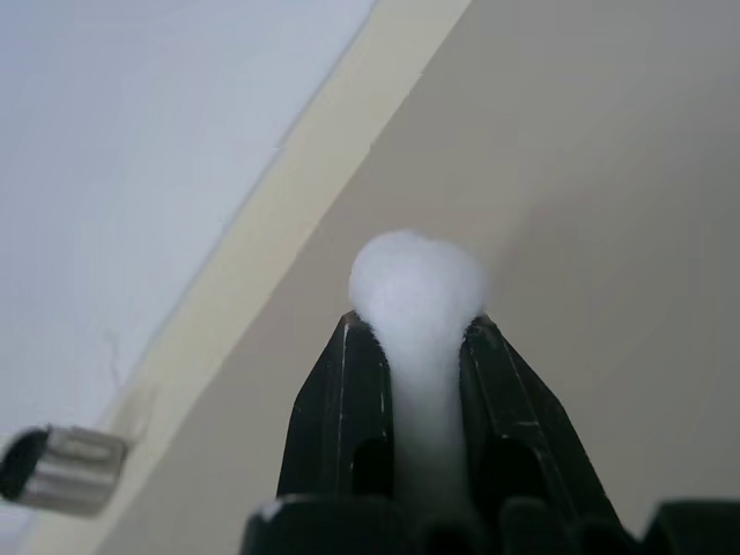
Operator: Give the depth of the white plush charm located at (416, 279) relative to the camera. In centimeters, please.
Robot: ~7.6 centimeters
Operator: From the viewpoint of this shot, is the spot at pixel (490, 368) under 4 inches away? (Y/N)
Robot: Y
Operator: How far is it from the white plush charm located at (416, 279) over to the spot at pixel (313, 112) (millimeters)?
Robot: ~444 millimeters
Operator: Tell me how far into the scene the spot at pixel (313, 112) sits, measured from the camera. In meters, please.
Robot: ~0.479 meters
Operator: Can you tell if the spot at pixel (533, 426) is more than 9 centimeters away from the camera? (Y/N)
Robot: N
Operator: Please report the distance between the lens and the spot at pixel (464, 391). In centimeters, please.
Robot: ~7.0 centimeters
